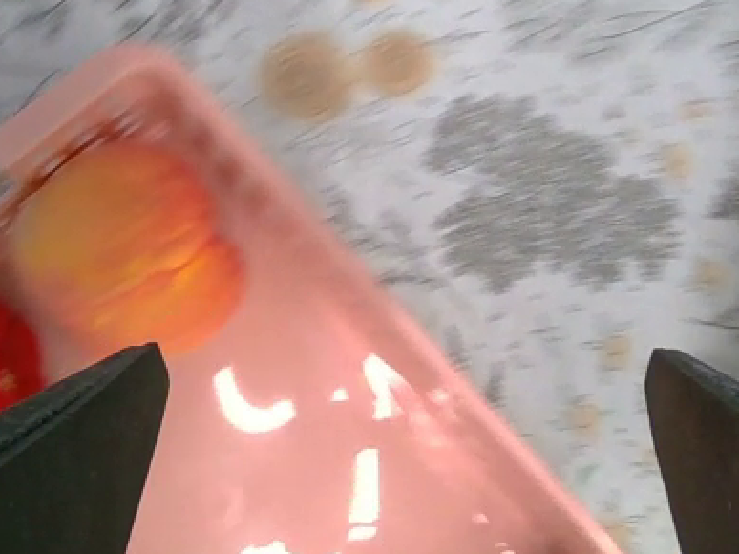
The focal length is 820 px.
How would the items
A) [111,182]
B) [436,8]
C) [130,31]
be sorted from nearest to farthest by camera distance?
[111,182] → [130,31] → [436,8]

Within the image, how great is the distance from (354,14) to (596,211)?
0.143 metres

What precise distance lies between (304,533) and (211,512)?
4.1cm

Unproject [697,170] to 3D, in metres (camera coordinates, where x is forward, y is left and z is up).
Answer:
(0.390, -0.160, 0.052)

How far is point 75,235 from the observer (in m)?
0.267

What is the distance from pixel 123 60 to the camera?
10.28 inches

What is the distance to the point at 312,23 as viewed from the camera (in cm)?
35.6

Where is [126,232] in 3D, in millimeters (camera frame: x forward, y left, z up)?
(267, 77, 14)

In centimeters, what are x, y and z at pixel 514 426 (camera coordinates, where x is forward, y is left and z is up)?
(37.6, -6.7, -6.9)

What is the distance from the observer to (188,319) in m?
0.284

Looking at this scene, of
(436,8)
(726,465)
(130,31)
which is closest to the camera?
(726,465)

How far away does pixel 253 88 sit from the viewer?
351mm

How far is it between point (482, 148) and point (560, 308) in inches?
3.25

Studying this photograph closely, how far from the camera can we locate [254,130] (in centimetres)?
35.2

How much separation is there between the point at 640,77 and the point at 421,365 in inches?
6.92

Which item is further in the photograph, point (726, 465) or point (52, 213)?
point (52, 213)

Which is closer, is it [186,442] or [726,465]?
[726,465]

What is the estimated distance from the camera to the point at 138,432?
5.47 inches

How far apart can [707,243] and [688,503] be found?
295mm

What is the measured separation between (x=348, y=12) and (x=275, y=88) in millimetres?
47

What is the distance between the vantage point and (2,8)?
333mm

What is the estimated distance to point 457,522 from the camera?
1.205 ft
